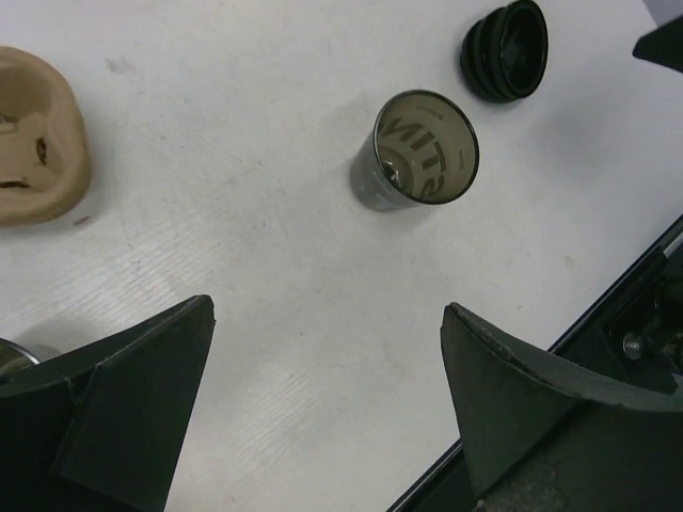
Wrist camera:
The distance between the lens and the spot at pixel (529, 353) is ninety-five millimetres.
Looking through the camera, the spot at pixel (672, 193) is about five hundred twenty-eight millimetres away.
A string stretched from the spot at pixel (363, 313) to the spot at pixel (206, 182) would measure one hundred seventy-six millimetres.
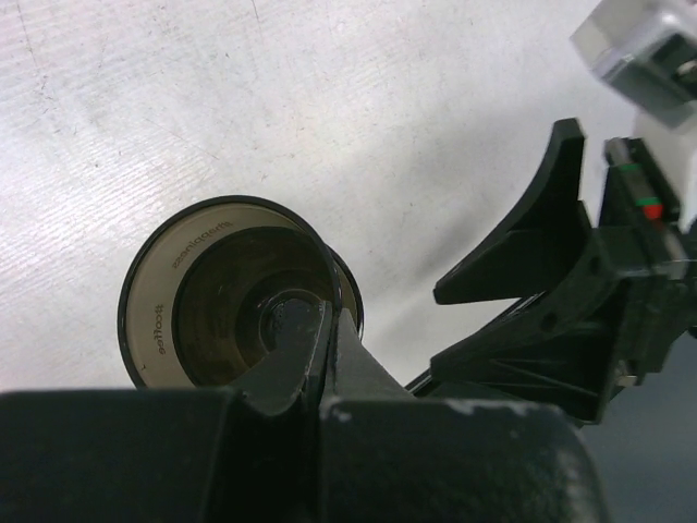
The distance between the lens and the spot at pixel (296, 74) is two hundred ninety millimetres.
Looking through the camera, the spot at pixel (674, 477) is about four hundred fifty-four millimetres away.
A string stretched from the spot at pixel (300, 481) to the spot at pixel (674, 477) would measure five hundred sixty-seven millimetres.
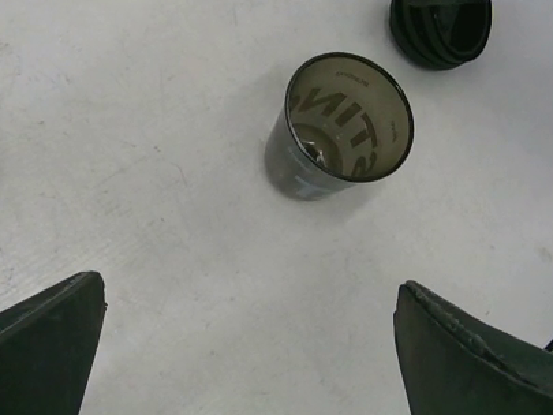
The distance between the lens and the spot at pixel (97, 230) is three hundred sixty-four millimetres.
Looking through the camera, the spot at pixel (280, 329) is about three hundred eighty-five millimetres away.
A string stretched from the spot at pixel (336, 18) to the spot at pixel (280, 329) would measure two hundred seventy-four millimetres.
